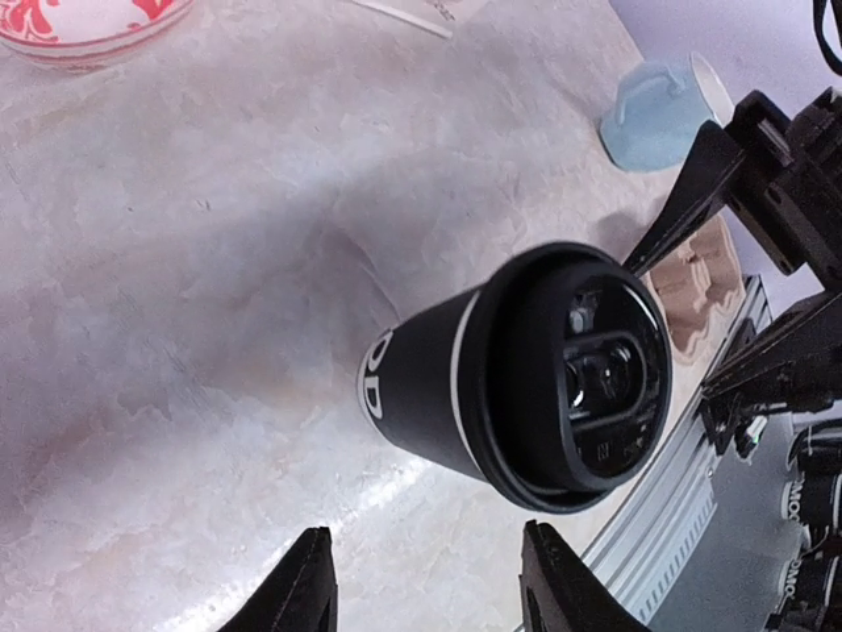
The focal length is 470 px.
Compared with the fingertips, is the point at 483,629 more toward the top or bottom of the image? Bottom.
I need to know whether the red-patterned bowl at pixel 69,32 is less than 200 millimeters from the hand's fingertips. No.
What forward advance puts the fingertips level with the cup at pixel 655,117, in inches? Approx. 11.3 inches.
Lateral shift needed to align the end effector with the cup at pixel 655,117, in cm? Right 18.5 centimeters.
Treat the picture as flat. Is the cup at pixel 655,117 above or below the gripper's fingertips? Above.
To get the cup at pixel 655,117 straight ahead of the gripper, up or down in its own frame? Up.
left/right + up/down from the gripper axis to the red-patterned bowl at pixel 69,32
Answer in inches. Left 6.8 inches; up 5.7 inches.
